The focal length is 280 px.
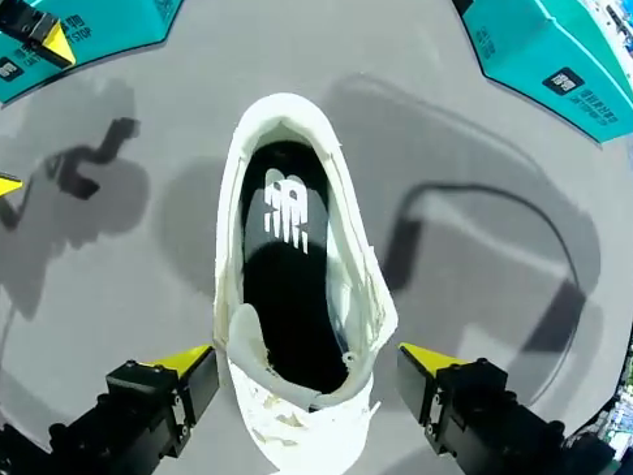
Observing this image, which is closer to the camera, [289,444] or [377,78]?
[289,444]

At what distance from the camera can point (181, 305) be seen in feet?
0.712

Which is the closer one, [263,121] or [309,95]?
[263,121]

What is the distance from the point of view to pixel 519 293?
0.256m

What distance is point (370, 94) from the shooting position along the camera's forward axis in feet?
0.813

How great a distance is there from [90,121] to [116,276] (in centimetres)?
18.1

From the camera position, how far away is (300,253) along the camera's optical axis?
0.189 m

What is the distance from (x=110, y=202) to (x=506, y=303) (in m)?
0.431

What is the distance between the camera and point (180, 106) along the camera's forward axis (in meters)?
0.226

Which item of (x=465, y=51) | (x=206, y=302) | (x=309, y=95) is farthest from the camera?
(x=465, y=51)

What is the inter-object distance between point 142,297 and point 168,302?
0.092 ft

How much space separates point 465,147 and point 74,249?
1.401 feet

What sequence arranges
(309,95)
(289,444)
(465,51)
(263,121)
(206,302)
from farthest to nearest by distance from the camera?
(465,51), (309,95), (206,302), (289,444), (263,121)

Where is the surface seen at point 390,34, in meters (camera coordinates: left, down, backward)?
(-0.089, -0.244, -0.257)

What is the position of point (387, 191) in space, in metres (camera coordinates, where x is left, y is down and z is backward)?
(-0.064, -0.042, -0.243)

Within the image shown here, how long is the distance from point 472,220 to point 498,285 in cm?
8.0

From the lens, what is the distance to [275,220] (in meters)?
0.188

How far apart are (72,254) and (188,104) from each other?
0.197m

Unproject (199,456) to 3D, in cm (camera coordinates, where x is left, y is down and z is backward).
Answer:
(12.2, 23.1, -20.5)

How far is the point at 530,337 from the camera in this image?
0.256 m

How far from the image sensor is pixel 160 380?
0.067 meters

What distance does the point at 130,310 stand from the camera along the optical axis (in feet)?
0.690
